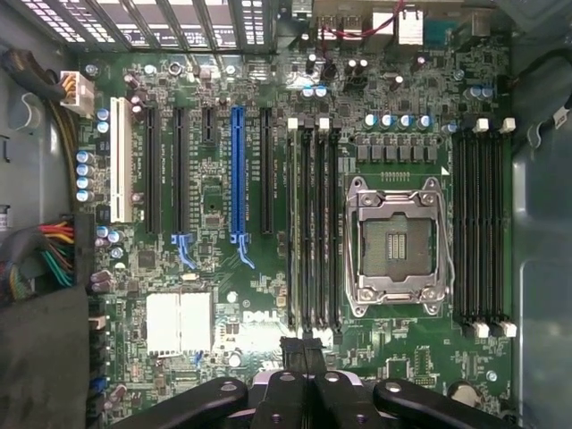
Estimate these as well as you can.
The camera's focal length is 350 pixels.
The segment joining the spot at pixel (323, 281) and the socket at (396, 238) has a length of 6.3 cm.
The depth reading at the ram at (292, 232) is 25.9 cm.
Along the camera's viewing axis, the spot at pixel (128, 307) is 25.6 cm out.
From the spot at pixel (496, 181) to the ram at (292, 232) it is 15.9 cm.
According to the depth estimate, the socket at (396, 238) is 26.2 cm from the camera.
